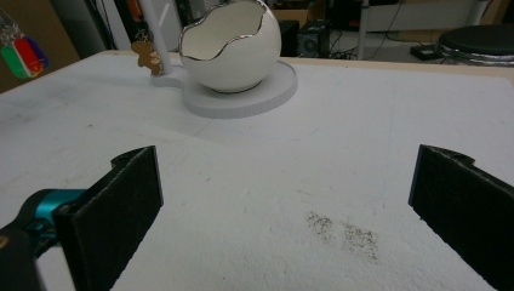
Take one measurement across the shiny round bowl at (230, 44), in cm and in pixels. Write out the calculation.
Real span ≈ 12.1 cm
Edges: (193, 77), (274, 17)
Span in pixels = √((274 − 193)² + (77 − 17)²) = 101 px
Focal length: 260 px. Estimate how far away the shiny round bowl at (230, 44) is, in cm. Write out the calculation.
Distance = focal length × real span ÷ span in pixels = 260 × 12.1 ÷ 101 = 31.1 cm
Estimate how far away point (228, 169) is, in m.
0.254
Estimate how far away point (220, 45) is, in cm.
38.9
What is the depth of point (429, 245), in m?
0.172
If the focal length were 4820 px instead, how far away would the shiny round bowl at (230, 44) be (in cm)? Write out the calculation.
Distance = focal length × real span ÷ span in pixels = 4820 × 12.1 ÷ 101 = 577.4 cm
